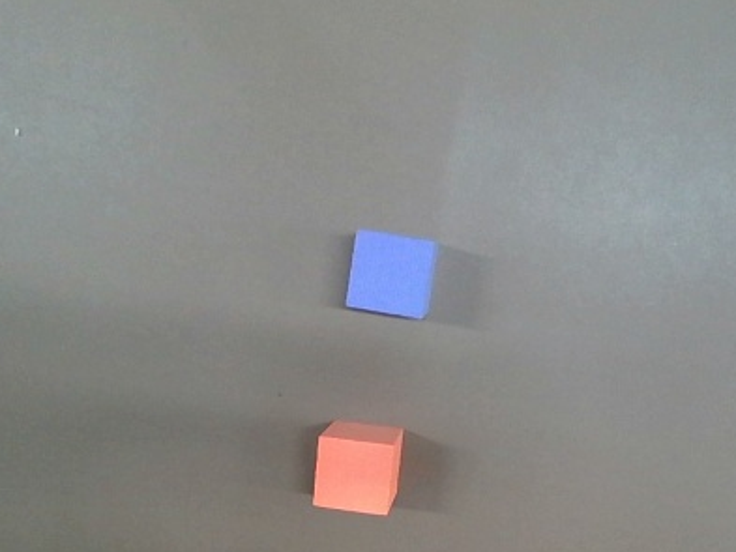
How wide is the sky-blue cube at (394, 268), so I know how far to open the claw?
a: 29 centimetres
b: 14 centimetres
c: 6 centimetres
c
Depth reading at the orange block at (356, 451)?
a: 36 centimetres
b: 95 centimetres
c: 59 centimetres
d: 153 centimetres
c
